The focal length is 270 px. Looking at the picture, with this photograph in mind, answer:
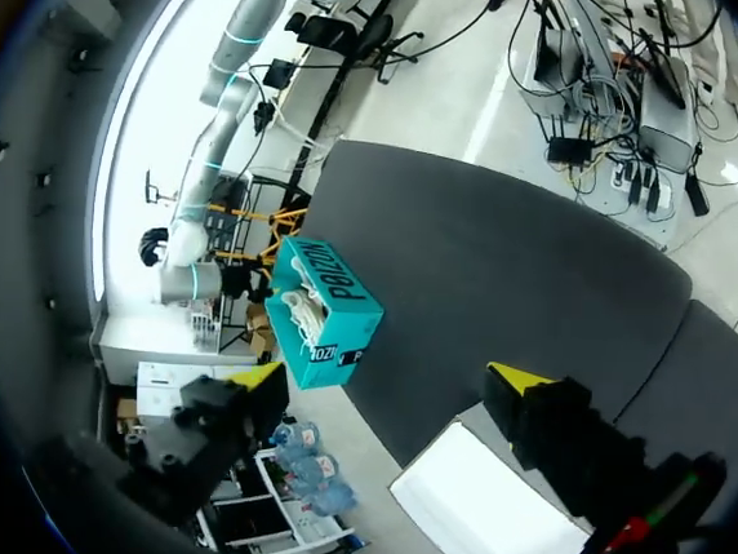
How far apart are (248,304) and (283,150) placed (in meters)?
2.167

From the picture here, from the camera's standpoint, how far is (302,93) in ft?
8.682

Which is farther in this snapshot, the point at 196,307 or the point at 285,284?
the point at 196,307

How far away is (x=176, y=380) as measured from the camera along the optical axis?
96.58 inches

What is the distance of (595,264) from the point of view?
313 mm

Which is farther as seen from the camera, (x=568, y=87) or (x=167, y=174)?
(x=167, y=174)

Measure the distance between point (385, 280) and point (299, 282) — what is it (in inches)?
16.60

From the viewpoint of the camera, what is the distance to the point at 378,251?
72.3 centimetres

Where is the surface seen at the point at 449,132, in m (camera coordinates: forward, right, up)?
(1.526, 0.513, 0.935)

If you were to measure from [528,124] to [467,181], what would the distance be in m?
1.054

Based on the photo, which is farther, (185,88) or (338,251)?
(185,88)

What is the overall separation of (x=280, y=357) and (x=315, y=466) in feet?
4.876

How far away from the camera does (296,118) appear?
2.793 meters

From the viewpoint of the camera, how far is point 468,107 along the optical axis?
4.630 ft

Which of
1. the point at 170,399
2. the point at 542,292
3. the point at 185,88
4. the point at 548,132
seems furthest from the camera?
the point at 170,399

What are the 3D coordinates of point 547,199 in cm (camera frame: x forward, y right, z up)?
(38.4, 30.9, 13.4)

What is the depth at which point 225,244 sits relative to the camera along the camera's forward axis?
275.7 centimetres

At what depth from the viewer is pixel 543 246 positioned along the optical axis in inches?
15.26

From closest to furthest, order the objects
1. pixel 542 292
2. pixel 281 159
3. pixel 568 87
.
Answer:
pixel 542 292
pixel 568 87
pixel 281 159

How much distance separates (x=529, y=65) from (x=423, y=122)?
3.377 feet

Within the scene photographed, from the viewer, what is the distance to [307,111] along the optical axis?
281.3cm

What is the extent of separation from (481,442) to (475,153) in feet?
4.886

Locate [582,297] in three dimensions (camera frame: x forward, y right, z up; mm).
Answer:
(327, 331, -34)
